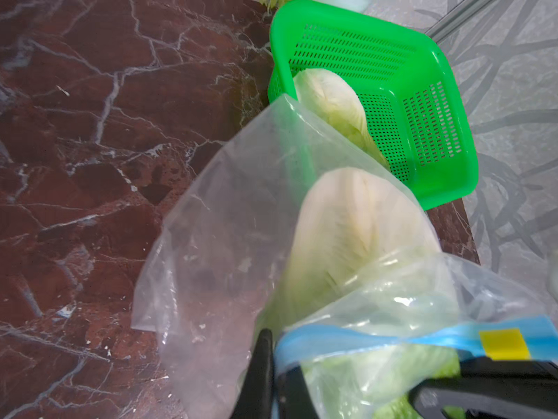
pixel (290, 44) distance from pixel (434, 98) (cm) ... 31.0
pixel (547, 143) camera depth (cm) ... 47.7
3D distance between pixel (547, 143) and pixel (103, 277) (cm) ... 78.0
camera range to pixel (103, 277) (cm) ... 22.9
